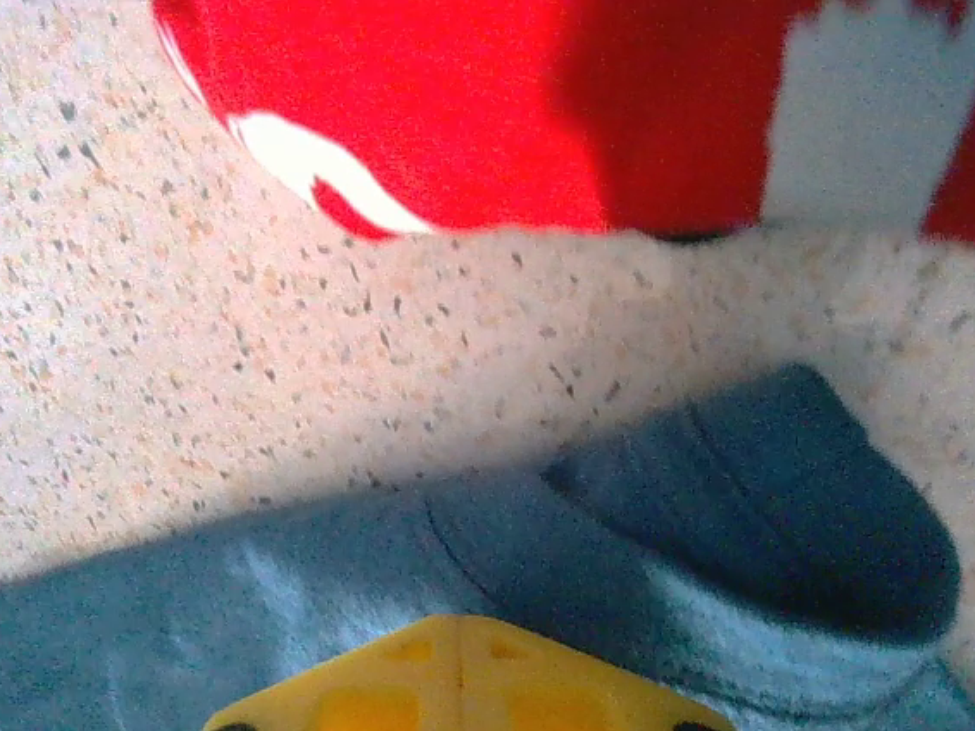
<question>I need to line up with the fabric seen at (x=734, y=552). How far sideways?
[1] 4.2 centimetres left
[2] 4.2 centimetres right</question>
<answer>2</answer>
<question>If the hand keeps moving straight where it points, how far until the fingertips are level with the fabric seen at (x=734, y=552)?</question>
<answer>1.5 centimetres</answer>
